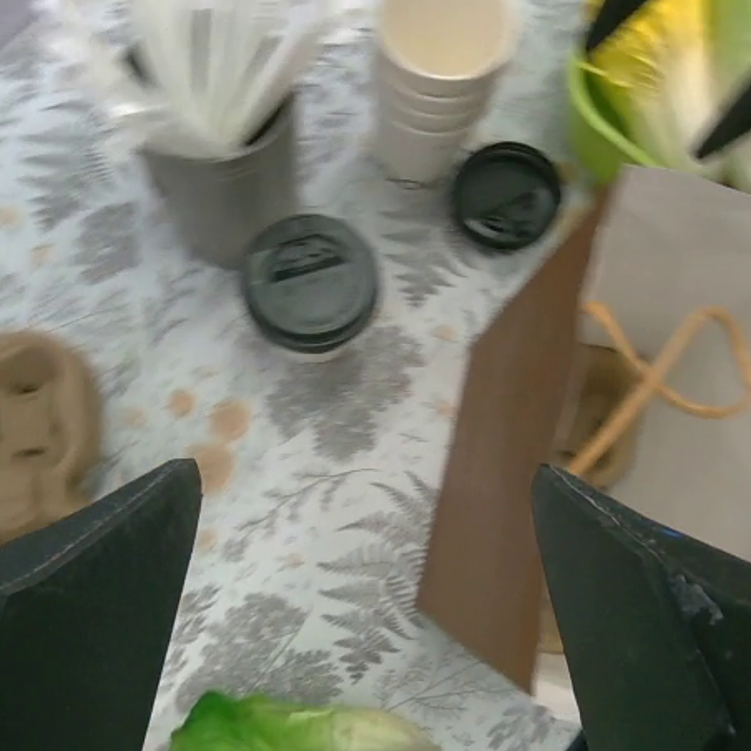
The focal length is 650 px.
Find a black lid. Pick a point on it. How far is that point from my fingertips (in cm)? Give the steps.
Where the fingertips would meet: at (364, 478), depth ≈ 14.9 cm
Black lid: at (507, 186), depth ≈ 53.6 cm
Forward = object depth − fingertip depth = 53.6 − 14.9 = 38.7 cm
Right of the fingertips ≈ 11.4 cm
Down from the fingertips ≈ -19.3 cm
Total distance = √(forward² + right² + down²) = √(38.7² + 11.4² + (-19.3)²) = 44.7 cm
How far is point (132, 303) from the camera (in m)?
0.511
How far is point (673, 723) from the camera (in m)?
0.081
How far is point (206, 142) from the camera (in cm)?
35.7
